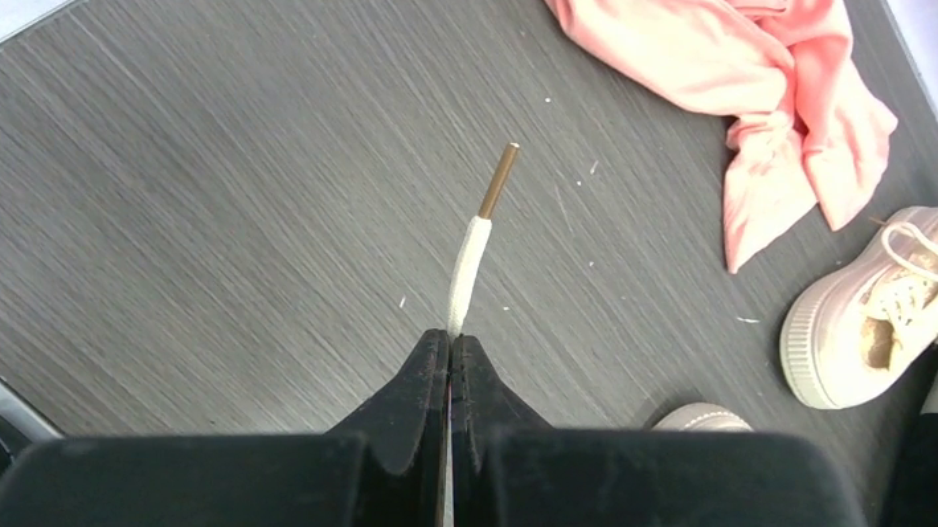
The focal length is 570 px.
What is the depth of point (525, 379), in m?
0.373
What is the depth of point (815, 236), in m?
0.486
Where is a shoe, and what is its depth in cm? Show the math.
Pixel: (902, 298)
Opposite edges: (862, 253), (931, 343)
Size in the image = √((931 − 862)² + (343 − 253)²) = 113 px
Actual size ≈ 8.8 cm
Distance = focal length × actual size / size in the image = 570 × 8.8 / 113 = 44.4 cm
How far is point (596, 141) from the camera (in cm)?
39.7
